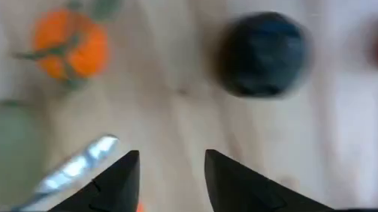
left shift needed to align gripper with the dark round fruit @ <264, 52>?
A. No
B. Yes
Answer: A.
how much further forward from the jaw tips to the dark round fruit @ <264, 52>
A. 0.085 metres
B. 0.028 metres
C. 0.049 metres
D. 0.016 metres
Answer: C.
